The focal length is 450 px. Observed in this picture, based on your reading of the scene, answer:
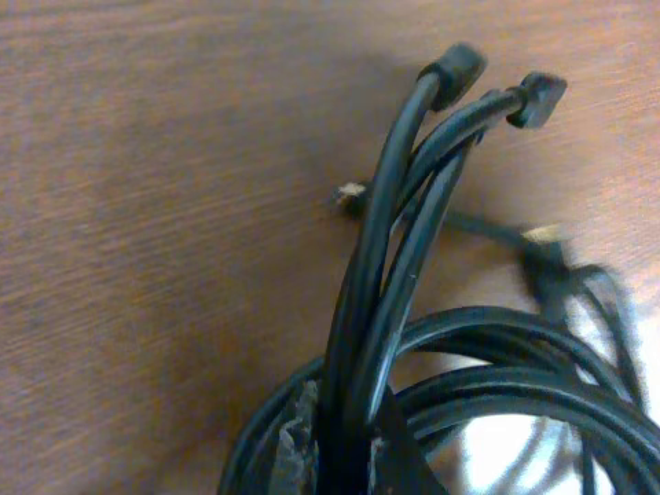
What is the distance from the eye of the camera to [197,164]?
5.00 inches

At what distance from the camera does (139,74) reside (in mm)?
127

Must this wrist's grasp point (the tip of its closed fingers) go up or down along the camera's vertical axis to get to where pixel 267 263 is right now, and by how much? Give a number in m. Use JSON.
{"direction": "up", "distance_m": 0.029}

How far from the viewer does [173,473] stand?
0.109 metres

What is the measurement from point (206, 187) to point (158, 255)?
0.023 m

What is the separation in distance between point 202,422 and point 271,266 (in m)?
0.044

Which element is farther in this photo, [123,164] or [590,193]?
[590,193]

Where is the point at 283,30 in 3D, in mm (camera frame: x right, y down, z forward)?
(-15, -71, 146)

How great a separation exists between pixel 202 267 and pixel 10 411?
52 mm

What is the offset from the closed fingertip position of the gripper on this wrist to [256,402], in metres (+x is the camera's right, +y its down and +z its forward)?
(-0.023, 0.007, 0.024)

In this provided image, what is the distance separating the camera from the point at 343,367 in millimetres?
87

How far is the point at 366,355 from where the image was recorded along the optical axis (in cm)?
8.5

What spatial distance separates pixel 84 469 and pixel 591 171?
20.4cm

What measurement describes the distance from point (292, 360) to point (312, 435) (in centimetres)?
5.4

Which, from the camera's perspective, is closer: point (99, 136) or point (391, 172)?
point (391, 172)

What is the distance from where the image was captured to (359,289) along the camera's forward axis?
0.290ft

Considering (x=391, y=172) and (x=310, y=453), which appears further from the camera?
(x=391, y=172)

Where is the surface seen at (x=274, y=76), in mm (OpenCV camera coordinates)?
(-17, -54, 141)

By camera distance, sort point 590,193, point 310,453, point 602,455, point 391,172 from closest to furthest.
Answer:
point 310,453
point 391,172
point 602,455
point 590,193

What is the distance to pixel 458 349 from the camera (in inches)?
4.62

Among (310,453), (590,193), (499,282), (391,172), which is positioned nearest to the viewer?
(310,453)

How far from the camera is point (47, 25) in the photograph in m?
0.121

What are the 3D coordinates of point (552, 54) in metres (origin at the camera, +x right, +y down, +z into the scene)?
(0.098, -0.086, 0.191)

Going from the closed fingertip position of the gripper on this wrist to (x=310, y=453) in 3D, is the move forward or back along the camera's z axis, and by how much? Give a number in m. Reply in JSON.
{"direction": "back", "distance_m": 0.029}

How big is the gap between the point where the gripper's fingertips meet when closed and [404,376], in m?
0.042

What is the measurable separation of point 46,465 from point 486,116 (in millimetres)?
126

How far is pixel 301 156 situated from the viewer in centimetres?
13.9
